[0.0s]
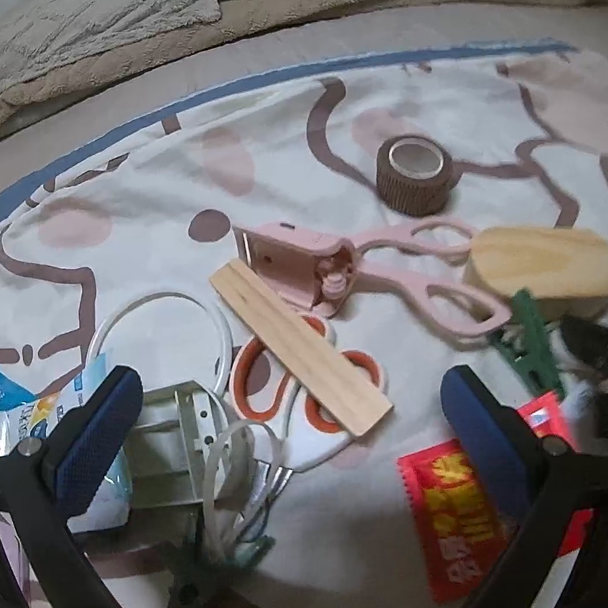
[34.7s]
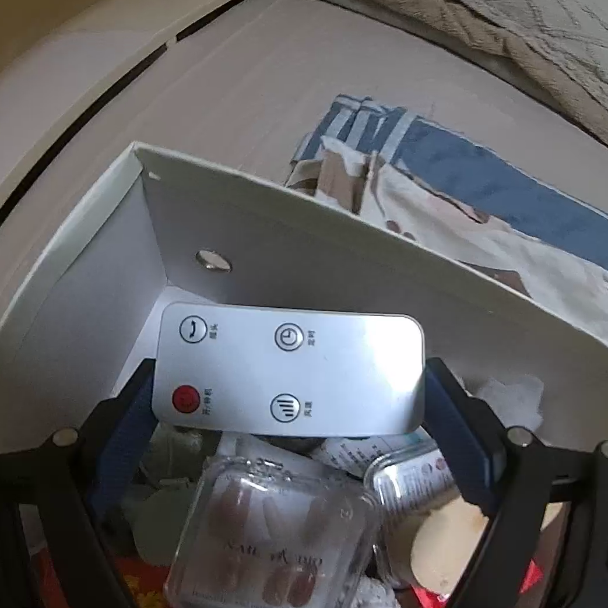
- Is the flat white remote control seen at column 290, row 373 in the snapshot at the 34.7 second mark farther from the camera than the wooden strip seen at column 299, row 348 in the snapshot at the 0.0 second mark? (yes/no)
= no
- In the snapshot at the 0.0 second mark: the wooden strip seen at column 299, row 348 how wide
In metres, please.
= 0.017
